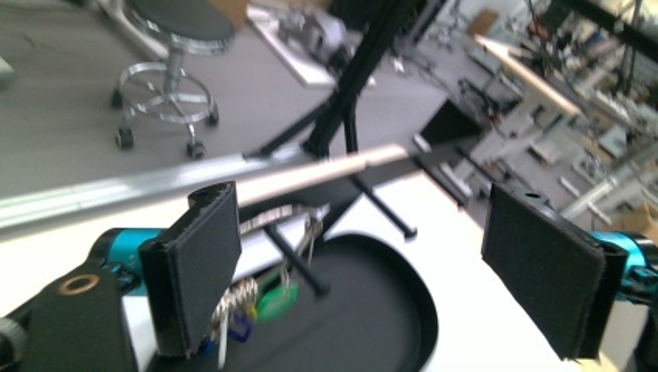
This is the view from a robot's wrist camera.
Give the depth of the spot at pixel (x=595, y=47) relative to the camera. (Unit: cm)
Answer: I'd say 281.2 centimetres.
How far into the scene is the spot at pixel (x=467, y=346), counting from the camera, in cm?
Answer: 38.3 centimetres from the camera.
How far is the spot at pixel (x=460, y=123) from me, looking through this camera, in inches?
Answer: The spot at pixel (x=460, y=123) sits about 76.6 inches away.
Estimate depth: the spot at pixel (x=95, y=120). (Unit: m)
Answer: That's 1.151 metres.
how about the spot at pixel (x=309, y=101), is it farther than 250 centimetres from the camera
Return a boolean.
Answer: false
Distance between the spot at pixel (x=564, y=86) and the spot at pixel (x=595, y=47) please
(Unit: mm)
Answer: About 1645 millimetres apart.
